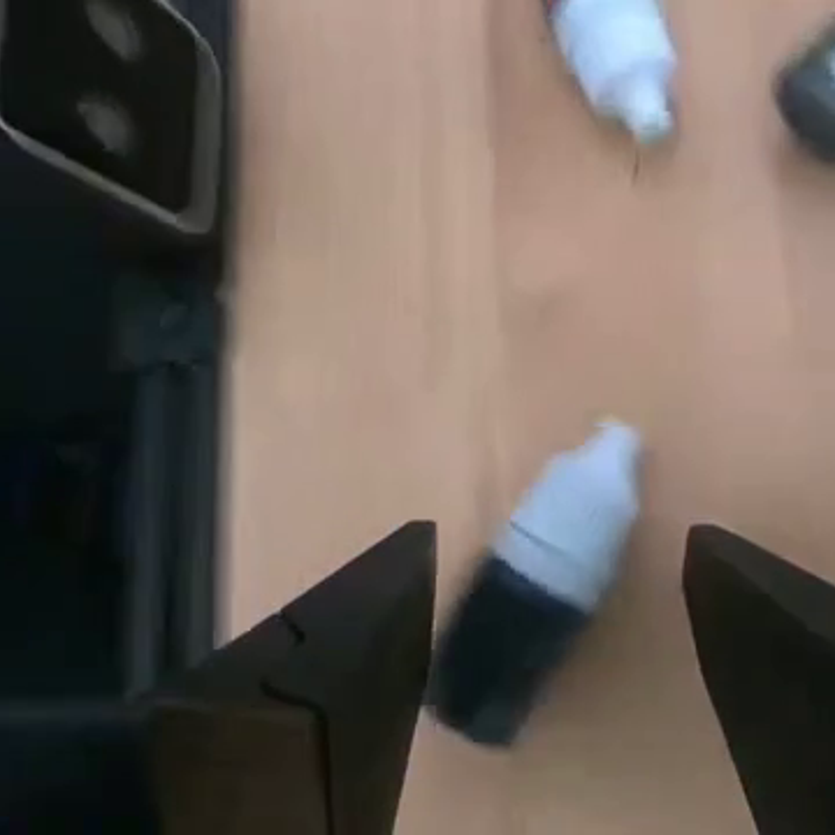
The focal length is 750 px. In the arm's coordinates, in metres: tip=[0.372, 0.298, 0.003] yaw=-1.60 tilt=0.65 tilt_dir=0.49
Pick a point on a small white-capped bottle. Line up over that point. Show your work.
Small white-capped bottle: pixel (534, 581)
Spot straight below the gripper: (577, 549)
Error right in the picture ≈ -0.005 m
Error up in the picture ≈ -0.004 m
Picture right, in the arm's axes = (cos(yaw), sin(yaw)) = (cos(-1.60), sin(-1.60)) = (-0.029, -1.000)
Picture up, in the arm's axes = (-sin(yaw), cos(yaw)) = (1.000, -0.029)
Move = error right × picture right + error up × picture up = -0.005 × (-0.029, -1.000) + (-0.004) × (1.000, -0.029) = (-0.004, 0.005) m
Target = tip + move = (0.372, 0.298) + (-0.004, 0.005) = (0.368, 0.303) m
Distance to move = √((-0.004)² + 0.005²) = 0.006 m
Lined up before moving (within 0.02 m)? 0.006 < 0.02, so yes
